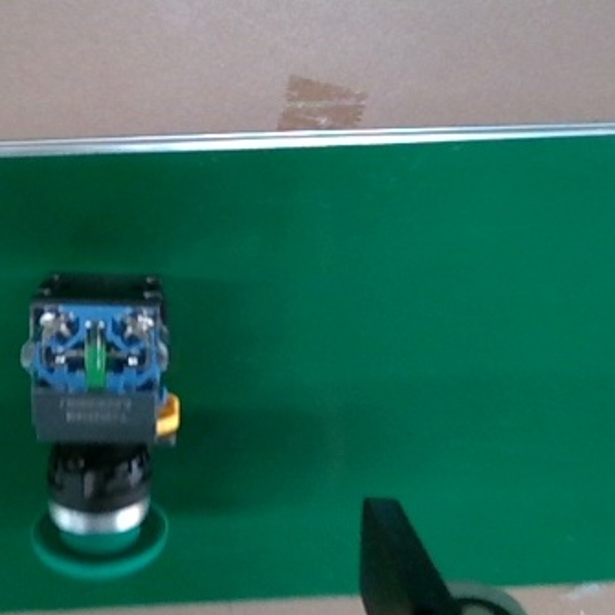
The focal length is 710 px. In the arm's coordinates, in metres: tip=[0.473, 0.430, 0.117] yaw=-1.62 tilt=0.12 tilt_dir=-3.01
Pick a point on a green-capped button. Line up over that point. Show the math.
Green-capped button: pixel (96, 401)
Spot straight below the gripper: (162, 459)
Offset right in the picture ≈ -0.015 m
Offset up in the picture ≈ 0.021 m
Picture right, in the arm's axes = (cos(yaw), sin(yaw)) = (cos(-1.62), sin(-1.62)) = (-0.049, -0.999)
Picture up, in the arm's axes = (-sin(yaw), cos(yaw)) = (0.999, -0.049)
Move = offset right × picture right + offset up × picture up = -0.015 × (-0.049, -0.999) + 0.021 × (0.999, -0.049) = (0.022, 0.014) m
Target = tip + move = (0.473, 0.430) + (0.022, 0.014) = (0.495, 0.444) m
Distance to move = √(0.022² + 0.014²) = 0.026 m
Already lined up (within 0.02 m)? 0.026 ≥ 0.02, so no
